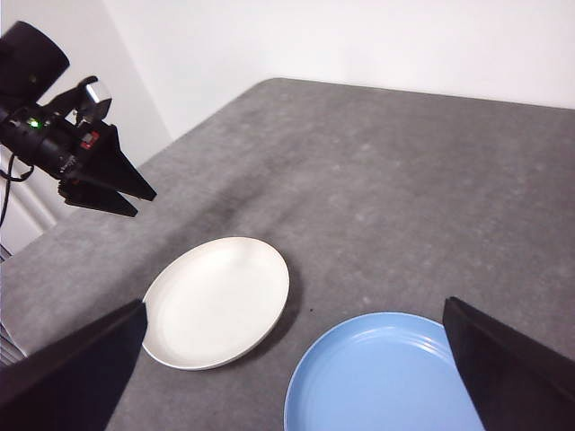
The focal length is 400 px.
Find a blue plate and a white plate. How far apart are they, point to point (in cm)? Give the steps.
Blue plate: at (380, 372), depth ≈ 41.2 cm
White plate: at (218, 298), depth ≈ 53.7 cm
Gap in the image plane ≈ 19.4 cm
Depth gap = 53.7 − 41.2 = 12.5 cm
Distance = √(gap in the image plane² + depth gap²) = √(19.4² + 12.5²) = 23.1 cm
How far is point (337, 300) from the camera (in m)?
0.496
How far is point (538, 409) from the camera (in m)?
0.082
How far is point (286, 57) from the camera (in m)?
0.975
